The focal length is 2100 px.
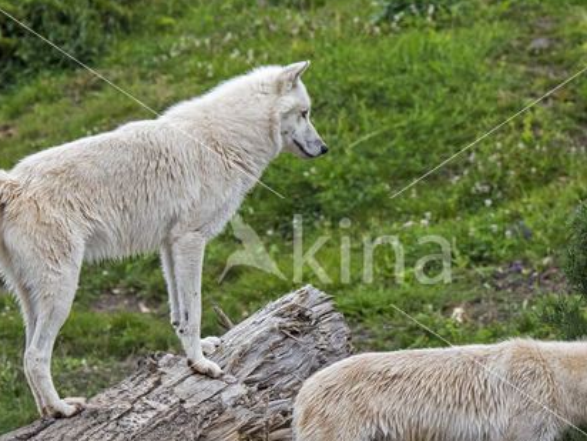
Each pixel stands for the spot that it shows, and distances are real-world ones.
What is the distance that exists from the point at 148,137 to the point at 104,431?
2.81m

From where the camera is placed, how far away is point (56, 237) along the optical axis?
13261 mm

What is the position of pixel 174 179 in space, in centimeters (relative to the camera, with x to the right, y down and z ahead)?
(-83, -29, 1464)

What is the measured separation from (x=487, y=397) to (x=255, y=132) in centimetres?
355

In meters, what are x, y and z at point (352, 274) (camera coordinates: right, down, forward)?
(0.61, 0.55, 21.50)

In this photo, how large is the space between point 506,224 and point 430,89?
3.98 metres

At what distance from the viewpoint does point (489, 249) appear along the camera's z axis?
2149cm

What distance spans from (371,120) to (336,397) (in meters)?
12.7

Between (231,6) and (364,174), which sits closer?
(364,174)

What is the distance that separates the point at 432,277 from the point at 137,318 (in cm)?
298

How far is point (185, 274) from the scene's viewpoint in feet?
47.7

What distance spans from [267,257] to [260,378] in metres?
8.10

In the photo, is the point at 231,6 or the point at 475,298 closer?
the point at 475,298

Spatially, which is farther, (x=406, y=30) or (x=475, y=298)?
(x=406, y=30)

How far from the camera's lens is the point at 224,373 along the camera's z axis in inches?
548

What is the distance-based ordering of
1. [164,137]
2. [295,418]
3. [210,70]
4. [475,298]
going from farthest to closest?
[210,70]
[475,298]
[164,137]
[295,418]

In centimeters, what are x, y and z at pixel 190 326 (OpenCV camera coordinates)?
(-70, 72, 1427)

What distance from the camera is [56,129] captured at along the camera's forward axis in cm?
2615

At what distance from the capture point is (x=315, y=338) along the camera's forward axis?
14755mm

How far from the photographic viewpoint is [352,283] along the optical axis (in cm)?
2142

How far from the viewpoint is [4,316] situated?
21.3 meters

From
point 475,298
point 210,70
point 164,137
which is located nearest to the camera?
point 164,137

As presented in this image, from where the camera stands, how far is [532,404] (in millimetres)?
12894
